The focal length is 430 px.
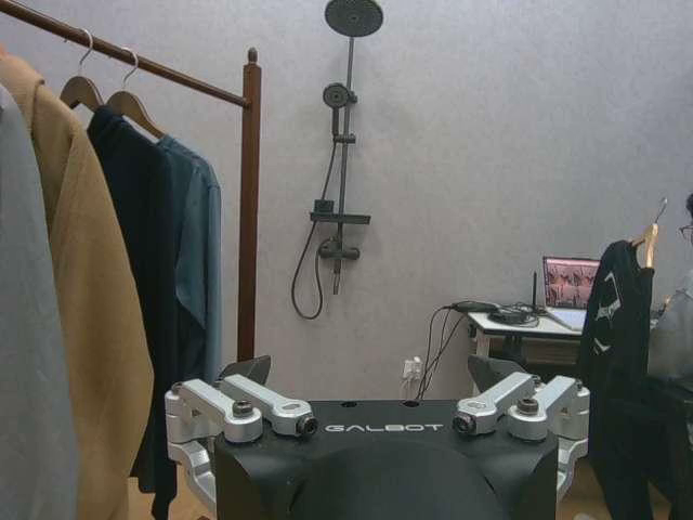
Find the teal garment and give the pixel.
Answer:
[195,249]

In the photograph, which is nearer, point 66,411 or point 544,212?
point 66,411

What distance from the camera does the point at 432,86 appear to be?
195.9 cm

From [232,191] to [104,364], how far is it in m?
1.573

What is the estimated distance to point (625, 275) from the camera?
1121mm

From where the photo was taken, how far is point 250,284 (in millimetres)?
1207

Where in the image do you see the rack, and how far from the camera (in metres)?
[251, 206], 1.200 metres

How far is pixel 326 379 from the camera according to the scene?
2113 mm

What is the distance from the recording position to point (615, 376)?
1.114 m

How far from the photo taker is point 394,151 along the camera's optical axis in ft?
6.545

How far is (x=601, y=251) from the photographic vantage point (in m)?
1.992

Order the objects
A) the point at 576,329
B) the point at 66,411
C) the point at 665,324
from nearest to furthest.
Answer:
the point at 66,411 → the point at 665,324 → the point at 576,329

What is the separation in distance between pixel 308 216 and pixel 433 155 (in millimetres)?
656

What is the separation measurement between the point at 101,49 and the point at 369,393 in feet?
5.793

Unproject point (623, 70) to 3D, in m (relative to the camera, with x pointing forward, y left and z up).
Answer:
(1.917, -1.250, 0.889)

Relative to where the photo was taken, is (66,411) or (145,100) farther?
(145,100)

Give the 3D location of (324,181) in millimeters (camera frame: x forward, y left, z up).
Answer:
(2021, 113, 402)

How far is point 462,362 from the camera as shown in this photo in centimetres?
205.1

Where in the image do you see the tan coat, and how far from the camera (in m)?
[82, 294], 0.554 m

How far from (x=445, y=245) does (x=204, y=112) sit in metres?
1.314
